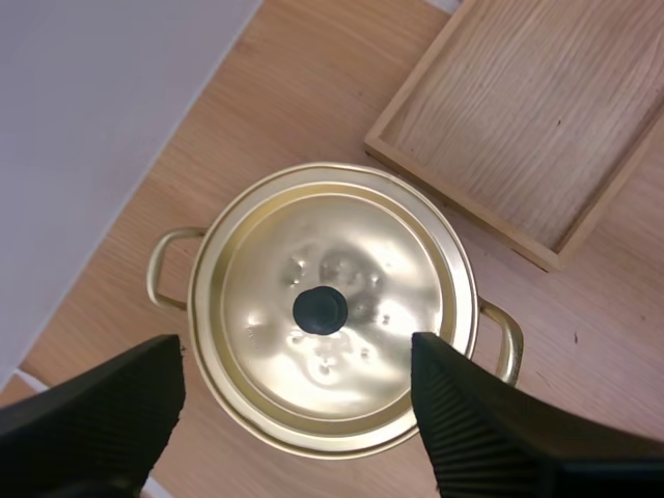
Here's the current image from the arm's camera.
Is the camera more than 96 mm away from the lid located at (342, 249)?
=> Yes
How do point (81, 362) and point (555, 77) compare, which is closer to the camera? Answer in a sentence.
=> For point (81, 362) versus point (555, 77), closer to the camera is point (555, 77).
Find the distance between point (623, 65) and the camera. Answer in a sentence.
=> The camera is separated from point (623, 65) by 276 mm.
Work out how far point (311, 68) is from the camera's viewpoint. Answer in a sentence.
=> The z-distance from the camera to point (311, 68) is 323 mm.
At what distance from the camera does point (402, 73) appear? Answer in a sentence.
=> The depth of point (402, 73) is 311 mm.
Let me know the depth of point (35, 177). Answer in a sentence.
=> From where the picture was taken, point (35, 177) is about 355 mm away.
Guess how far point (88, 280) is from the lens. Answer in a sentence.
=> Point (88, 280) lies at roughly 343 mm from the camera.
